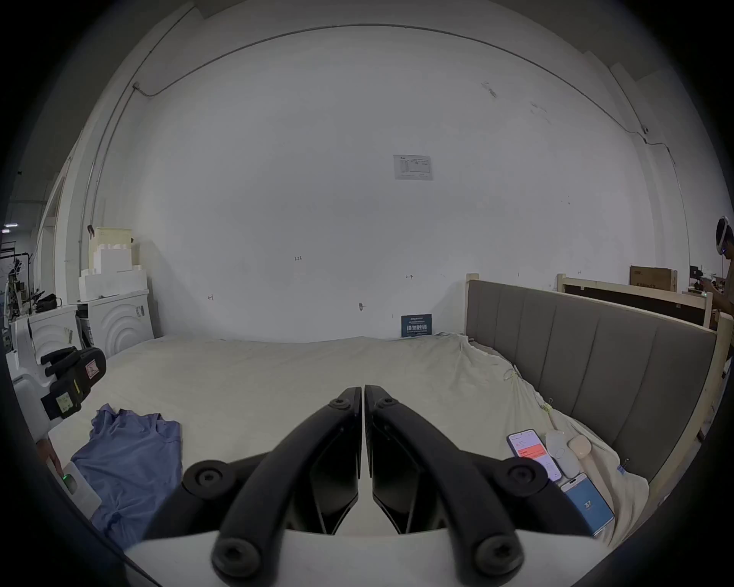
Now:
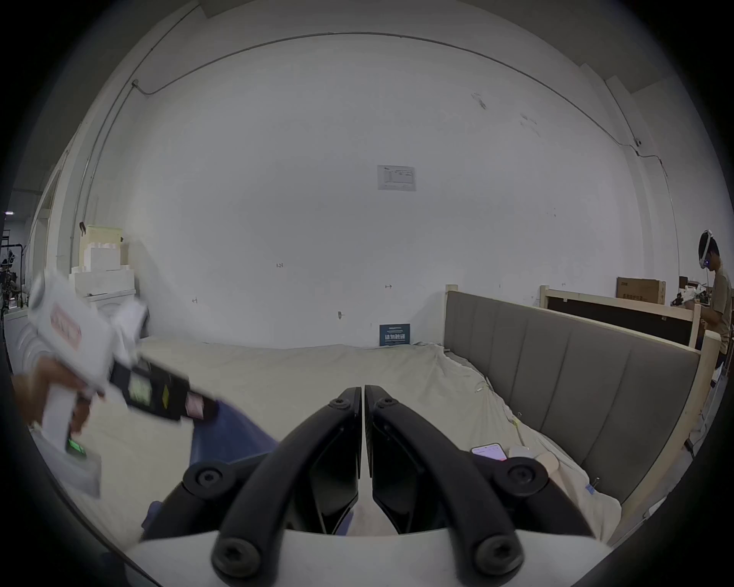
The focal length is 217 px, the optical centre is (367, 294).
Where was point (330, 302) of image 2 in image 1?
[350, 294]
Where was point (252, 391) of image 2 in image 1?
[276, 387]
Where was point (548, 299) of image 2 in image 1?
[565, 288]
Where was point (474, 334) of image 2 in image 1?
[500, 322]
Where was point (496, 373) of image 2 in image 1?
[524, 360]
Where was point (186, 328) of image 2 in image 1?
[201, 327]
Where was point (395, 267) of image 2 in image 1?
[415, 257]
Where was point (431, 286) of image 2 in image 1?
[451, 276]
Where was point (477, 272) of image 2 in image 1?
[496, 261]
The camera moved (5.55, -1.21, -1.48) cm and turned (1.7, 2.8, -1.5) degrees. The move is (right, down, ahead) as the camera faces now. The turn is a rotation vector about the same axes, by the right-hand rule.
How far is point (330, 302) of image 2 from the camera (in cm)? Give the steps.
Match in image 1: (350, 294)
Lens distortion: small
With the camera's turn undone = (350, 294) rotated by (-1.7, -2.8, 1.5) degrees = (339, 300)
Disparity in x = 339 − 330 = 9 px, too small to triangulate
Depth by eye ≈ 119.4 cm
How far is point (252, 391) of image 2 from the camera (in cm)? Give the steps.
Match in image 1: (276, 387)
Lens distortion: too large to triangulate
Depth by eye ≈ 64.2 cm
